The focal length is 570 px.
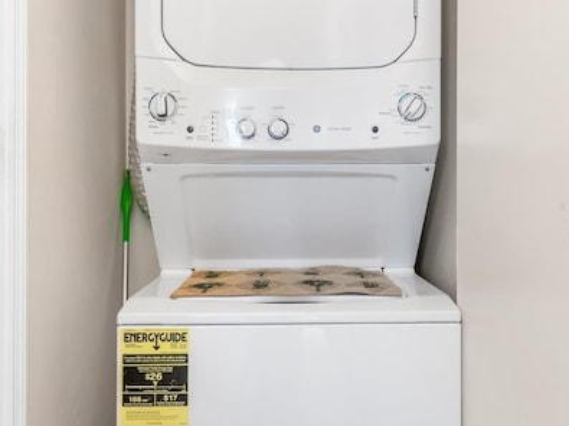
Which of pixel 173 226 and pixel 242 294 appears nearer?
pixel 242 294

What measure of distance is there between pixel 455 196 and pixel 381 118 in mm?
272

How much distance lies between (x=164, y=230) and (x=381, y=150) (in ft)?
2.11

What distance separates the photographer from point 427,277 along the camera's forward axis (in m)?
1.71

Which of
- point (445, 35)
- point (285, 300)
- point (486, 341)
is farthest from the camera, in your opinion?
point (445, 35)

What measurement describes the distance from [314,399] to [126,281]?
2.76 feet

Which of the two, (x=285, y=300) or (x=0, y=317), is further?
(x=285, y=300)

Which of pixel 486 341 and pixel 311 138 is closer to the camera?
pixel 486 341

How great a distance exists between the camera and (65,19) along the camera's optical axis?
1347 millimetres

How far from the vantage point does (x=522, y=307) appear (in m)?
0.95

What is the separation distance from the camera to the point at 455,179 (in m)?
1.43

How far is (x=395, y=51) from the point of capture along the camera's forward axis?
1.42 meters

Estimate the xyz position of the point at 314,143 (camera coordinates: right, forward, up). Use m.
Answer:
(0.08, 1.44, 0.18)

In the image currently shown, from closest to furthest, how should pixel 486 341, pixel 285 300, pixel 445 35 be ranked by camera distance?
1. pixel 486 341
2. pixel 285 300
3. pixel 445 35

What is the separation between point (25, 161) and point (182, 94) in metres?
0.43

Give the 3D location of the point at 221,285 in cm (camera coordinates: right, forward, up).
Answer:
(-15, 142, -18)

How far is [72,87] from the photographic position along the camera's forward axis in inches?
55.8

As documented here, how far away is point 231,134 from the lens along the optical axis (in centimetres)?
144

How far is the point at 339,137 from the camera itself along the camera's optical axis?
144 centimetres

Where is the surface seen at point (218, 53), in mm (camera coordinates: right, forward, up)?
(-165, 1431, 400)

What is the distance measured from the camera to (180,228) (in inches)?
63.9

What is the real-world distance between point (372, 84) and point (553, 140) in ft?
2.17

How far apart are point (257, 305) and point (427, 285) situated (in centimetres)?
49
